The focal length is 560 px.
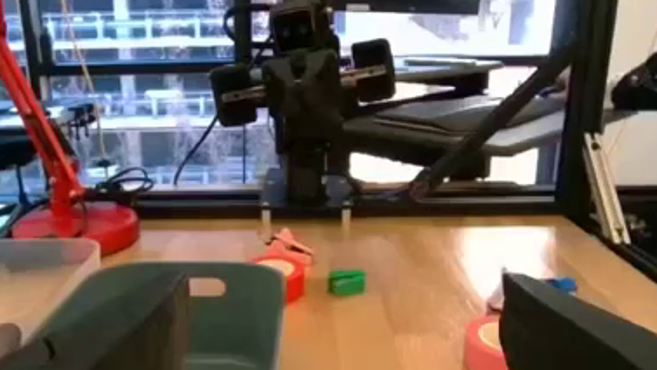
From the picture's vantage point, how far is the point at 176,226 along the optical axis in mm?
732

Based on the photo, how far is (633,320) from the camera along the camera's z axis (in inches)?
20.05

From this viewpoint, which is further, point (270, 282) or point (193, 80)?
point (193, 80)

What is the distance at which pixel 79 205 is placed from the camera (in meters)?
0.700

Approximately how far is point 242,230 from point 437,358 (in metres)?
0.348

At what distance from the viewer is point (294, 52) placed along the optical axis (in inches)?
23.23

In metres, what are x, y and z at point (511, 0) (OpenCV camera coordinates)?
(1.024, -1.038, 3.262)

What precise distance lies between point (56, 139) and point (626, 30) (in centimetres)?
298.4

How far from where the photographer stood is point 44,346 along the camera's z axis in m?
0.069

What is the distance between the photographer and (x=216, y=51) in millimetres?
3333

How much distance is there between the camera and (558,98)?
2.652 feet

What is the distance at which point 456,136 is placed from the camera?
0.930 metres

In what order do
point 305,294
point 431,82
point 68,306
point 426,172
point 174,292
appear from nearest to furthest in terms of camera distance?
1. point 174,292
2. point 68,306
3. point 305,294
4. point 426,172
5. point 431,82

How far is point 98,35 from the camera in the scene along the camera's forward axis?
3265 mm

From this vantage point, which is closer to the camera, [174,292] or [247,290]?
[174,292]

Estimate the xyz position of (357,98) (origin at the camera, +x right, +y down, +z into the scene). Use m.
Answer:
(0.029, -0.093, 0.610)

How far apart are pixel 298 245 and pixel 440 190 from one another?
322mm

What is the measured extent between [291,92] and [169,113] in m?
2.988

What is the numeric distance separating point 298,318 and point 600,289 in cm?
30.4

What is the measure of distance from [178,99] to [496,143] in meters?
2.840

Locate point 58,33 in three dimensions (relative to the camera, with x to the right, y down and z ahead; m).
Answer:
(-1.617, -0.904, 3.255)

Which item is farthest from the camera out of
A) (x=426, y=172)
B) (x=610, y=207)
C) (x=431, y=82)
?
(x=431, y=82)

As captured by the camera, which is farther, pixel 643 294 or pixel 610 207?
pixel 610 207
